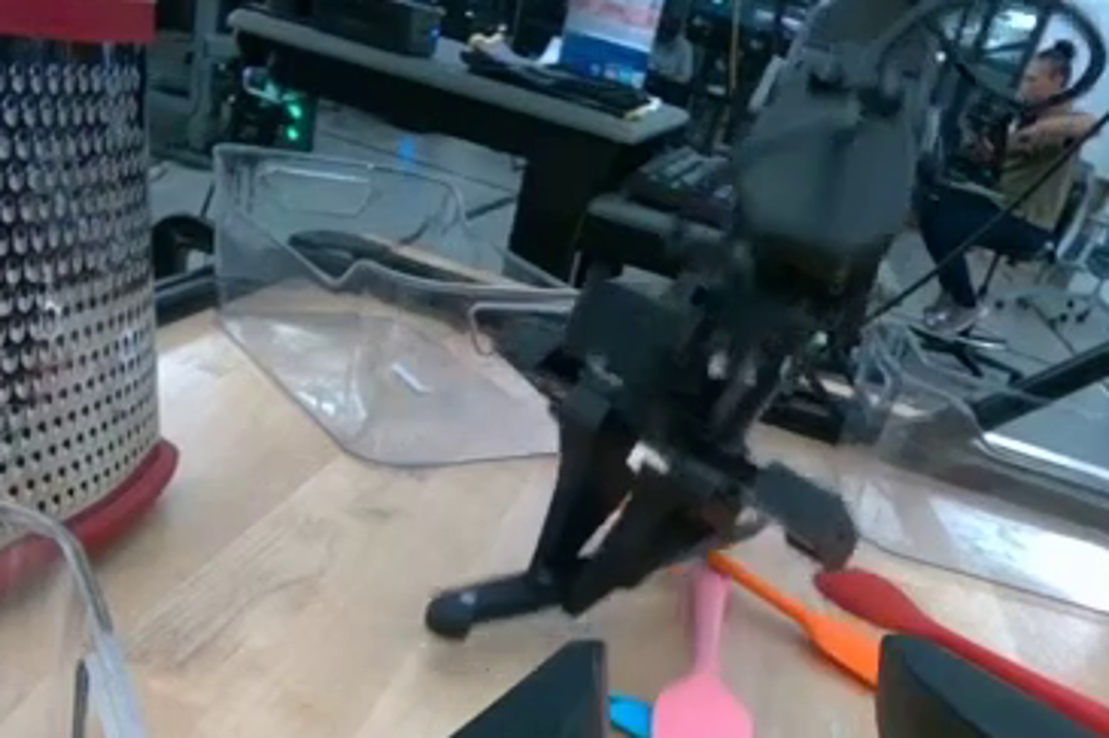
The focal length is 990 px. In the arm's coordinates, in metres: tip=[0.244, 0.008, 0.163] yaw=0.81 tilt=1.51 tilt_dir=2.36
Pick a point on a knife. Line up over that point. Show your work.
Knife: at (487, 602)
Going straight down, the gripper lands: below the image
Error right in the image ~ -0.033 m
Error up in the image ~ 0.251 m
Image right, in the arm's axes = (cos(yaw), sin(yaw)) = (cos(0.81), sin(0.81)) = (0.689, 0.724)
Image up, in the arm's axes = (-sin(yaw), cos(yaw)) = (-0.724, 0.689)
Move = error right * image right + error up * image up = -0.033 * (0.689, 0.724) + 0.251 * (-0.724, 0.689) = (-0.204, 0.149) m
New position = tip + move = (0.244, 0.008) + (-0.204, 0.149) = (0.040, 0.157) m
Length of the move = sqrt((-0.204)**2 + 0.149**2) = 0.253 m
Lined up to begin with (within 0.02 m)? 0.253 >= 0.02, so no
